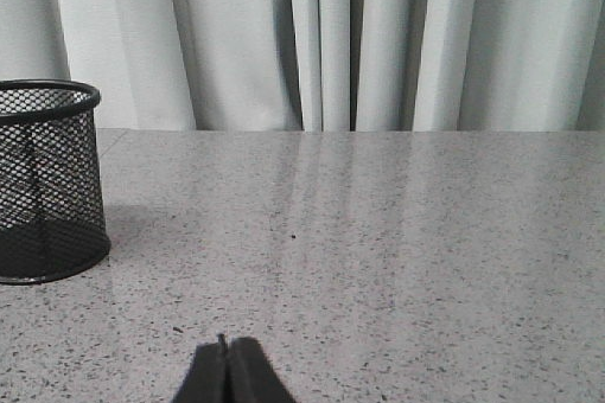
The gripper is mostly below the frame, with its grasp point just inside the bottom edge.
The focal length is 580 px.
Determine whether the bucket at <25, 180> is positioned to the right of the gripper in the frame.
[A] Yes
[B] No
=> B
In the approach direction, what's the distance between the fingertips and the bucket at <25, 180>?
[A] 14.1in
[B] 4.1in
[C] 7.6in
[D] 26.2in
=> C
